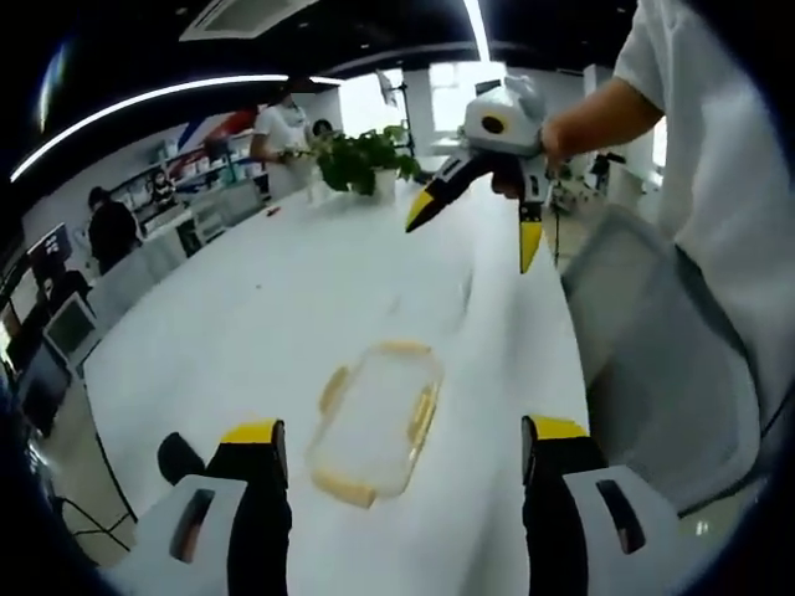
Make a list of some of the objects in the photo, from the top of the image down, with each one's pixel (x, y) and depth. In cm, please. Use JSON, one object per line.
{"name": "green potted plant", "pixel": [368, 164], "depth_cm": 77.9}
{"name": "gray chair", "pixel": [242, 200], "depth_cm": 216.9}
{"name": "gray chair", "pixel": [209, 216], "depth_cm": 209.6}
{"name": "clear plastic container lid", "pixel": [369, 438], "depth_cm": 24.0}

